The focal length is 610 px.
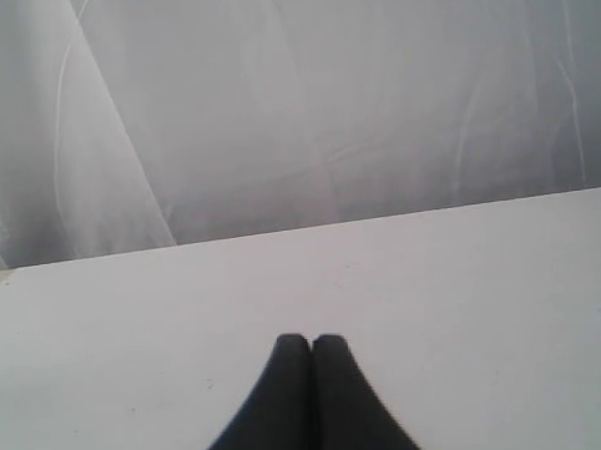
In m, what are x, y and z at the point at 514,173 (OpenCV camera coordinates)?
(0.264, -0.063, 0.759)

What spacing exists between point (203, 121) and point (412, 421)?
1.613 feet

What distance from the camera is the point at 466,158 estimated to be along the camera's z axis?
0.759m

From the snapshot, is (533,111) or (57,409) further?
(533,111)

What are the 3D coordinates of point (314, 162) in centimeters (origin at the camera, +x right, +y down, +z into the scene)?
(1.9, -8.1, 79.1)

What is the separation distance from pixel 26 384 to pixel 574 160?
642 millimetres

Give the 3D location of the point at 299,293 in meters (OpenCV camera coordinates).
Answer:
(-0.001, 0.069, 0.616)

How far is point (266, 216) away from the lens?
0.835 meters

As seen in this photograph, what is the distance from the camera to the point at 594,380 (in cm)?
42.3

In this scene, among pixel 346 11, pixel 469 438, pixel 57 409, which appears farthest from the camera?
pixel 346 11

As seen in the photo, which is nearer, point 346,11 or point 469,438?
point 469,438

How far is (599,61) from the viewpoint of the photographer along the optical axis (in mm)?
688

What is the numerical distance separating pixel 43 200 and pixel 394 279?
533 mm

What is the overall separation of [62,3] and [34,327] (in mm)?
382

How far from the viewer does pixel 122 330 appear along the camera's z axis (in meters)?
0.619

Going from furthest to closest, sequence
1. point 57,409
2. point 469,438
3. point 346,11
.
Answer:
1. point 346,11
2. point 57,409
3. point 469,438

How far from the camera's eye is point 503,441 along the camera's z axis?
389 millimetres

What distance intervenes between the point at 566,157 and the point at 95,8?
0.592 meters

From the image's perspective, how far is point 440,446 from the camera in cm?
39.6

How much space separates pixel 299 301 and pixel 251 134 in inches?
10.64

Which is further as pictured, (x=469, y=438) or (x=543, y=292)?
(x=543, y=292)

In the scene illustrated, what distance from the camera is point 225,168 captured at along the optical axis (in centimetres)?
80.9

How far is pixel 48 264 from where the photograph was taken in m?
0.841
